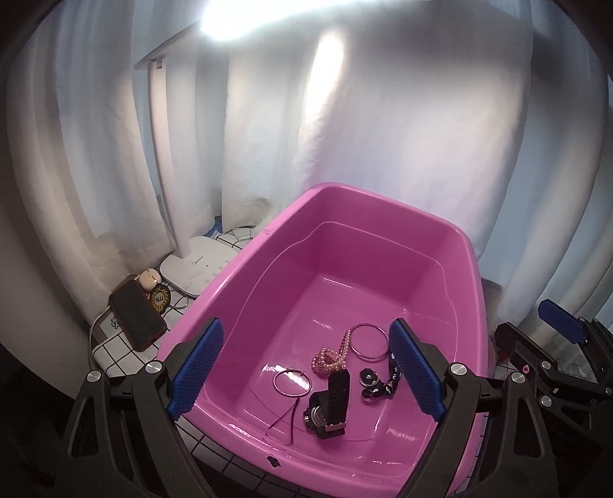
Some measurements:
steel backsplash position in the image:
Steel backsplash not found.
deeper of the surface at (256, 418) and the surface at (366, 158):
surface at (366, 158)
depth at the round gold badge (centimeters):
37.3
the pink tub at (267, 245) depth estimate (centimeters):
24.8
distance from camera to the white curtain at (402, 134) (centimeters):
31.2
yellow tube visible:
No.
